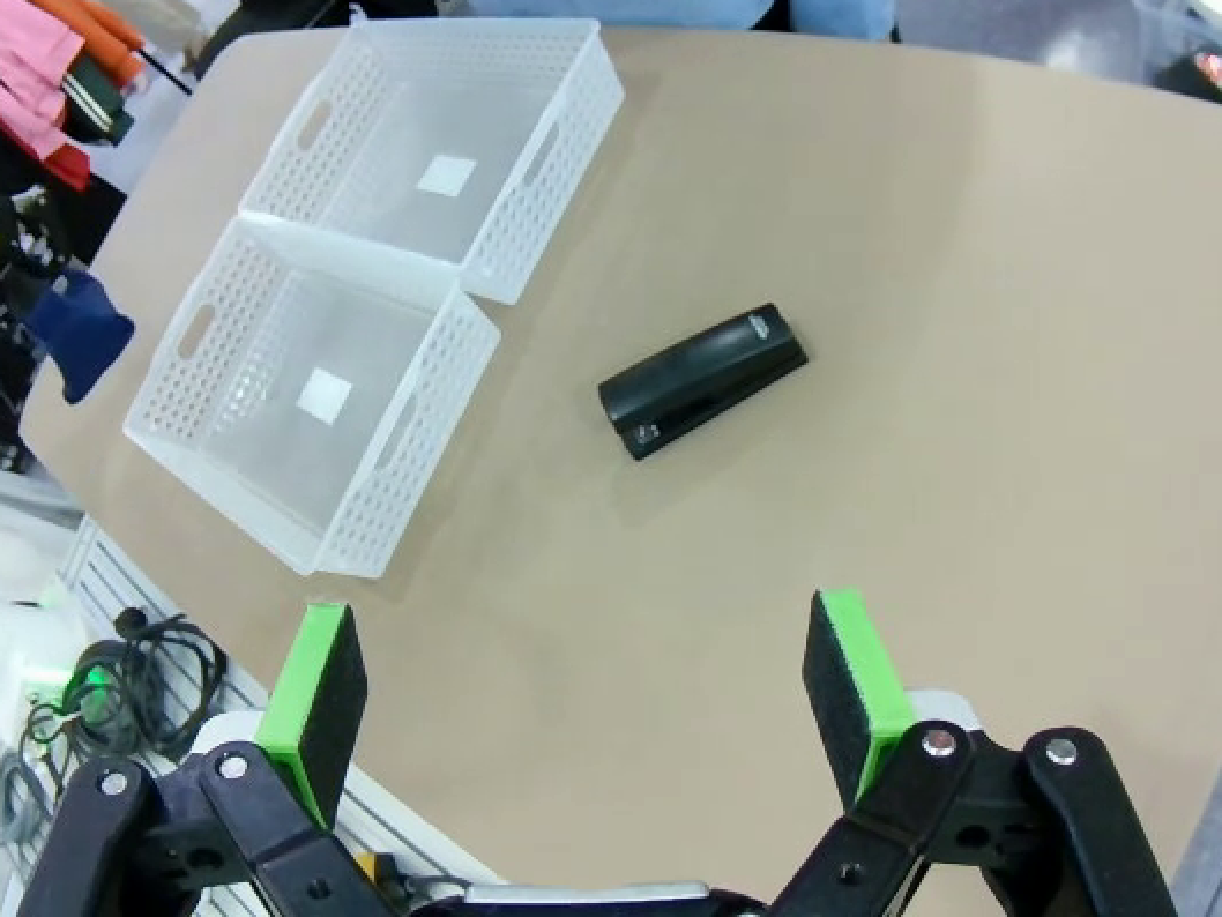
* **camera depth of the stapler at [703, 379]:** 18in
* **the stapler at [703, 379] overall length:** 4in
